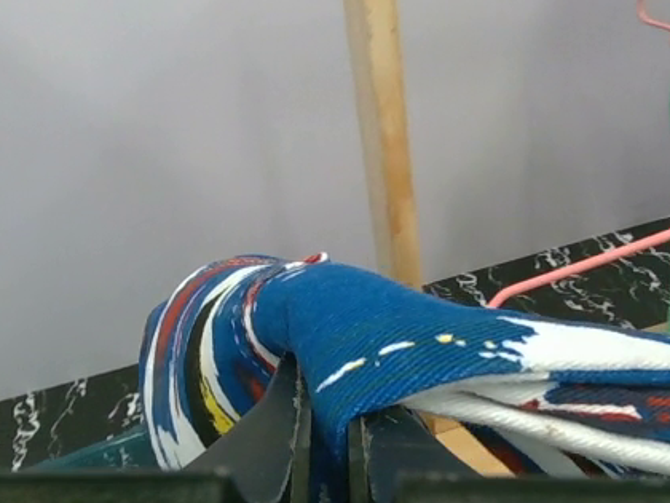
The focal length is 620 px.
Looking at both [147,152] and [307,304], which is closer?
[307,304]

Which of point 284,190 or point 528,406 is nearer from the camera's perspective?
point 528,406

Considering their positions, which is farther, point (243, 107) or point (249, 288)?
point (243, 107)

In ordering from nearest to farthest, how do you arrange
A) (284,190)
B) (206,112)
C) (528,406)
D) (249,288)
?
(528,406), (249,288), (206,112), (284,190)

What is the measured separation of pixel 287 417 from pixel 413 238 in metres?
0.287

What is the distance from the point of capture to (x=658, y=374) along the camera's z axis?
0.374ft

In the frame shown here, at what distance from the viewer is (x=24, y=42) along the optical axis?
2.059ft

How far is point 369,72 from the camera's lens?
335mm

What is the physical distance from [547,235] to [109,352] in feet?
2.103

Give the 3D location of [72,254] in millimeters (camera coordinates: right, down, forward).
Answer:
(-312, 4, 743)

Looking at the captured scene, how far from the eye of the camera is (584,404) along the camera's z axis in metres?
0.112

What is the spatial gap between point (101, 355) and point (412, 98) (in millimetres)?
518

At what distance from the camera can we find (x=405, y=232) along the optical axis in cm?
37.5

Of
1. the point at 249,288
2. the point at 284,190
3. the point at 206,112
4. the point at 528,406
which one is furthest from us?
the point at 284,190

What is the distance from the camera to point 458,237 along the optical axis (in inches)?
34.54

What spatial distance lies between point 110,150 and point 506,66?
1.575ft

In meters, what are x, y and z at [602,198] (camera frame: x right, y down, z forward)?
(0.393, -0.077, 0.912)

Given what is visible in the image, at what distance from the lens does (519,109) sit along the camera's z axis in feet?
2.645

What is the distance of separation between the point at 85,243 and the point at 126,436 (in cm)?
25.7

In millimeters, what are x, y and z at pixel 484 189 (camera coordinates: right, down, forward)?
(203, -84, 851)

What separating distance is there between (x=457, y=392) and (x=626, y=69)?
0.839m

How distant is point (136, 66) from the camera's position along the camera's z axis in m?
0.664

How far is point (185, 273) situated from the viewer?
79.1 centimetres
